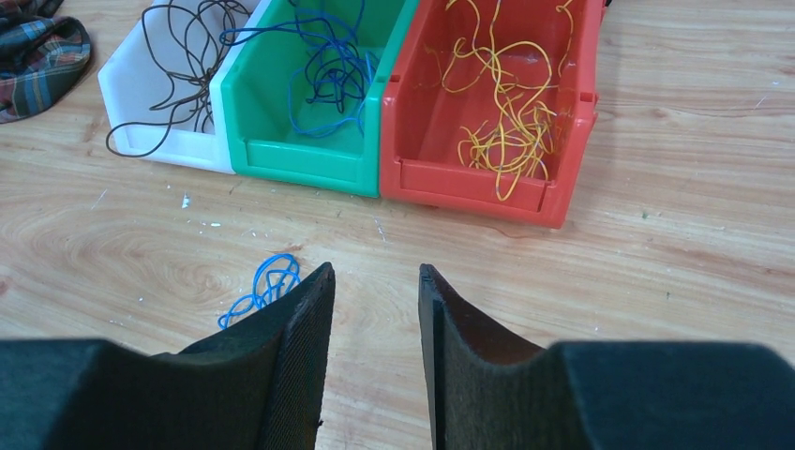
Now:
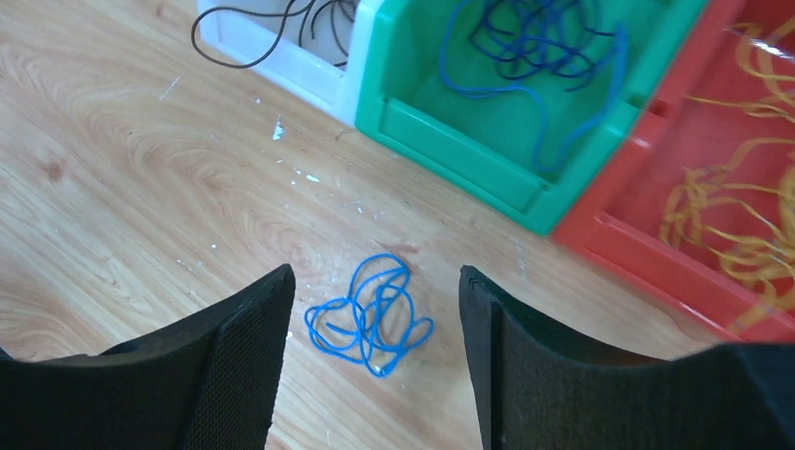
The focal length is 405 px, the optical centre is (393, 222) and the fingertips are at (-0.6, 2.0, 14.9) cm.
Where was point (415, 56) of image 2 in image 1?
[267, 115]
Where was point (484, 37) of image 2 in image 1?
[319, 102]
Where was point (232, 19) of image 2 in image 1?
[136, 128]
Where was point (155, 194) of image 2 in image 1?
[89, 277]
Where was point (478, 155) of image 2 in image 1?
[313, 153]
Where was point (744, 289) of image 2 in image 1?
[503, 172]
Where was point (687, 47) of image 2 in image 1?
[403, 47]
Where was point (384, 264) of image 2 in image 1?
[278, 265]
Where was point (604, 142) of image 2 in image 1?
[371, 107]
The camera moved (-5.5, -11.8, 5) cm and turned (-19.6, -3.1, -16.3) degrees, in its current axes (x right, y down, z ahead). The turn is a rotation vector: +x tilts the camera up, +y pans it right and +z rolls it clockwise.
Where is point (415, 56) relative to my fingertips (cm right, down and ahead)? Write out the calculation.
Match in image 1: (267, 115)
Lens distortion: small
With the camera's turn undone = (267, 115) rotated by (19.6, 3.1, 16.3) degrees = (332, -87)
Shift in y = -87 - 56 = -143 px
Pixels from centre = -87 - 222 = -309 px
Depth = (focal length * move down - pixels from centre * move ahead) / shift = (405 * (-11.8) - (-309) * 5) / (-143) = (-4779 - (-1545)) / (-143) = -3234 / (-143) = 22.6 cm
Right of the camera = (x - centre x) * depth / focal length = (415 - 393) * 22.6 / 405 = 1.2 cm
Down from the camera = (y - centre y) * depth / focal length = (56 - 222) * 22.6 / 405 = -9.3 cm
From the fingertips = (right, down, depth) - fingertips = (1.2, -9.3, 22.6) - (-0.6, 2.0, 14.9) = (1.8, -11.3, 7.7) cm
Between the fingers? no
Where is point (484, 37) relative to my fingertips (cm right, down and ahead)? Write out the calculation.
Match in image 1: (319, 102)
Lens distortion: small
With the camera's turn undone = (319, 102) rotated by (19.6, 3.1, 16.3) degrees = (395, -87)
Shift in y = -87 - 37 = -124 px
Pixels from centre = -87 - 222 = -309 px
Depth = (focal length * move down - pixels from centre * move ahead) / shift = (405 * (-11.8) - (-309) * 5) / (-124) = (-4779 - (-1545)) / (-124) = -3234 / (-124) = 26.1 cm
Right of the camera = (x - centre x) * depth / focal length = (484 - 393) * 26.1 / 405 = 5.9 cm
Down from the camera = (y - centre y) * depth / focal length = (37 - 222) * 26.1 / 405 = -11.9 cm
From the fingertips = (right, down, depth) - fingertips = (5.9, -11.9, 26.1) - (-0.6, 2.0, 14.9) = (6.5, -13.9, 11.2) cm
Between the fingers? no
